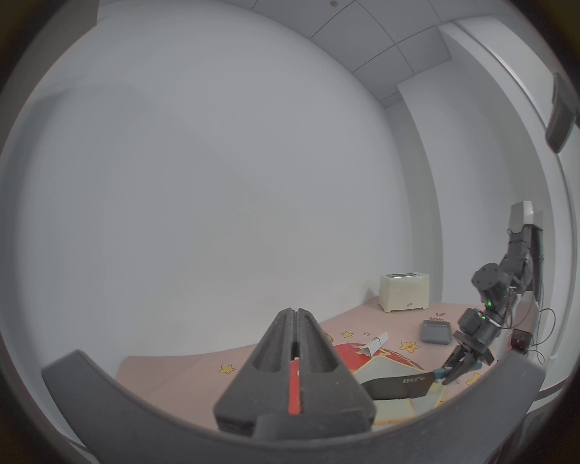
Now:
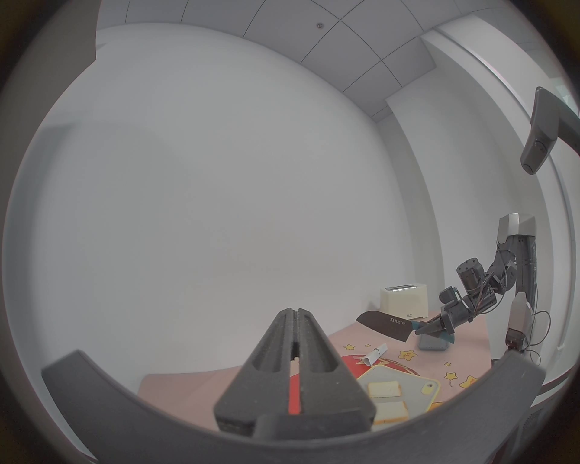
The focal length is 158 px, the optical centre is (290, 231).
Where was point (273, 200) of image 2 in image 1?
[274, 170]
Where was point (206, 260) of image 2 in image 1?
[195, 230]
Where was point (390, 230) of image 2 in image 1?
[392, 217]
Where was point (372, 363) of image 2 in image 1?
[372, 354]
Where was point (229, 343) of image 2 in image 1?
[217, 324]
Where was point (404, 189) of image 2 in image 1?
[409, 178]
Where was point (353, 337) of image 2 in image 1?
[351, 324]
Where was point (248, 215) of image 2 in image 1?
[245, 184]
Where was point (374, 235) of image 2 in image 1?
[377, 220]
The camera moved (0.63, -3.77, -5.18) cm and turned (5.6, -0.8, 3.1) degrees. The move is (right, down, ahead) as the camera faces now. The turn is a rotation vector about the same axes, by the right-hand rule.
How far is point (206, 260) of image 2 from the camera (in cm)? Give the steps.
Match in image 1: (195, 230)
Lens distortion: too large to triangulate
Depth by eye: about 42.1 cm
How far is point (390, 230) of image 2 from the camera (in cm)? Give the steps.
Match in image 1: (392, 217)
Lens distortion: too large to triangulate
Depth by eye: about 115.5 cm
